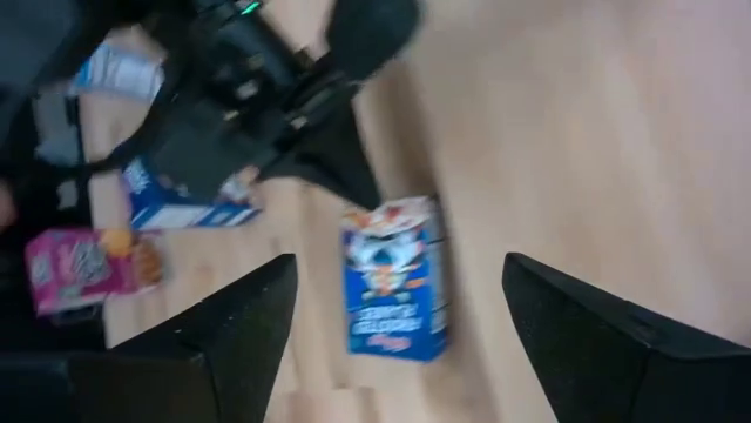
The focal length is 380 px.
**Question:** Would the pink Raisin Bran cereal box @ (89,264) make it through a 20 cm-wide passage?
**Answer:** yes

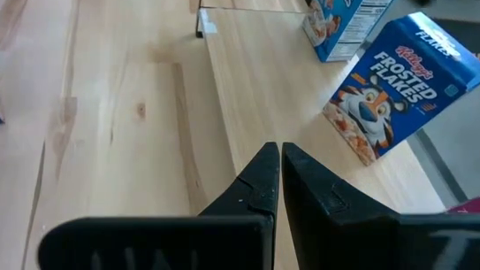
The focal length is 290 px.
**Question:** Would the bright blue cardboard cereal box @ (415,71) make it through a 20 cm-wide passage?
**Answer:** yes

